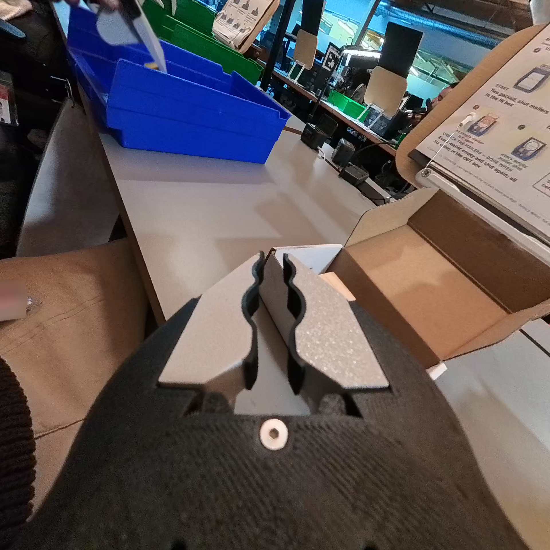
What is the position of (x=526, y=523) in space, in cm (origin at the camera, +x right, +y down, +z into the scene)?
(20.7, 20.5, 19.0)

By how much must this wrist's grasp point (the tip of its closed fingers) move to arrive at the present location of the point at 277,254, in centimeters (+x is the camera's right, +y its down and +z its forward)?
(0.2, -0.5, 6.4)

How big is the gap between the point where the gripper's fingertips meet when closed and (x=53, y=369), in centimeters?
21.5

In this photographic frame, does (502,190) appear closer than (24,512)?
No

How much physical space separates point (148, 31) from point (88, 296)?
0.327 m

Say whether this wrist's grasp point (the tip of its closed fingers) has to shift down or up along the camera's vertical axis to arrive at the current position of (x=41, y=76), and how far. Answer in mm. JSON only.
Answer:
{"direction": "up", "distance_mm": 504}

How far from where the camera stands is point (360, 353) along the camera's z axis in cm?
7.2

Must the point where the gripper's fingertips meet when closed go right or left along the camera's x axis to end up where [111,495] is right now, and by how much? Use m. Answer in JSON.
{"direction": "left", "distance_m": 0.030}

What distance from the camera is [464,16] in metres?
4.850

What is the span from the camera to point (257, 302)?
0.110 metres

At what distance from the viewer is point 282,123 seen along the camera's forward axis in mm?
431

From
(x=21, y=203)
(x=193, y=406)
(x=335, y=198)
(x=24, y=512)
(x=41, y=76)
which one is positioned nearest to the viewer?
(x=193, y=406)

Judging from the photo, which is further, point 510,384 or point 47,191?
point 47,191

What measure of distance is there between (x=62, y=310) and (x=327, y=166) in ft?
2.242

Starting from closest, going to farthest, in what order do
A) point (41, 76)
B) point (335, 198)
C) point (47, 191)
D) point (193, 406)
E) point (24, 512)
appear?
point (193, 406), point (24, 512), point (335, 198), point (47, 191), point (41, 76)

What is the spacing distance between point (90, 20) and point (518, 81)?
0.610 meters

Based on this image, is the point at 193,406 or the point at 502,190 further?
the point at 502,190

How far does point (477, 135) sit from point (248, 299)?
41.3cm

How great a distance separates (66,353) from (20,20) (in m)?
0.958

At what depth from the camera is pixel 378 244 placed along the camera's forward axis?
0.278m

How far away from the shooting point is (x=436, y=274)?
0.257 m

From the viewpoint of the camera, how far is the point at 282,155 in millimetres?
580

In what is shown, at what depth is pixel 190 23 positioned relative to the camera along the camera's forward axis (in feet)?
2.754

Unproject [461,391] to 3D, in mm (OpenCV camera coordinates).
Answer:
(216, 135, 267)

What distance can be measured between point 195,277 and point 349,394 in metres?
0.193

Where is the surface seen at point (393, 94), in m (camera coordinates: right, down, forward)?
(0.873, -1.334, 1.704)

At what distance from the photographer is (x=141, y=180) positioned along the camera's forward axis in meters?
0.292
